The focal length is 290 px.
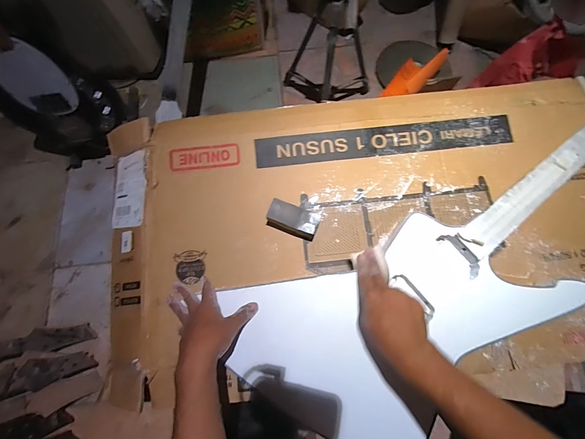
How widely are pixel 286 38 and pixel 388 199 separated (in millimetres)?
960

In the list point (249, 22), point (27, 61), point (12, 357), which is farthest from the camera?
point (249, 22)

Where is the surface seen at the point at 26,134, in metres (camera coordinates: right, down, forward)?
(-0.995, -0.319, 1.085)

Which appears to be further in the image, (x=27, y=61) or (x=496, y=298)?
(x=27, y=61)

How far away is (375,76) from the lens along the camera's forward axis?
112.3cm

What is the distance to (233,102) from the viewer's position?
111.2 centimetres

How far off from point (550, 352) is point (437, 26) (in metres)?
1.286

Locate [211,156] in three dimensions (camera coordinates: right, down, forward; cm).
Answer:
(-15.7, -12.3, 56.5)

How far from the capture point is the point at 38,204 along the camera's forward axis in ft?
3.420

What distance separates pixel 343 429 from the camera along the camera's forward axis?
41.4cm

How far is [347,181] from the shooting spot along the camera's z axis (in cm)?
55.8

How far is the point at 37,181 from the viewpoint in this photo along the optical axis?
3.468ft

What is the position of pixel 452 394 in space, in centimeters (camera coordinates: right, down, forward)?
(17.0, 18.6, 30.9)

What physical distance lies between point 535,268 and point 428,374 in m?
0.345

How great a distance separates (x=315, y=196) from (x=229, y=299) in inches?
9.46

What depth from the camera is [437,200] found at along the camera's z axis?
1.802 feet

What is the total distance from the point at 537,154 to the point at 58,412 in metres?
1.310

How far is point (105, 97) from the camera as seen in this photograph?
85.8 centimetres

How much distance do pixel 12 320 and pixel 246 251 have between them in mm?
908

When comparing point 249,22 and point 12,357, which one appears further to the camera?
point 249,22

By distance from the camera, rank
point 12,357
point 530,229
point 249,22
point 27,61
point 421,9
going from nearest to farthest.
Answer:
point 530,229, point 27,61, point 12,357, point 249,22, point 421,9

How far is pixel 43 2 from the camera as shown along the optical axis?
27.73 inches

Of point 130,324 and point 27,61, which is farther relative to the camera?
point 27,61
